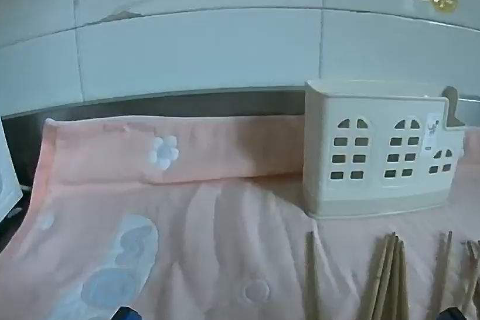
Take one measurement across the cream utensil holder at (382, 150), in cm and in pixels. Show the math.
True span ≈ 15.7 cm
Edge pixels: (381, 214), (384, 82)
Span in pixels = √((384 - 381)² + (214 - 82)²) = 132 px
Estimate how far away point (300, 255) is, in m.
0.35
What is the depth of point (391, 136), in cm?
36.4
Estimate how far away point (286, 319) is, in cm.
28.0
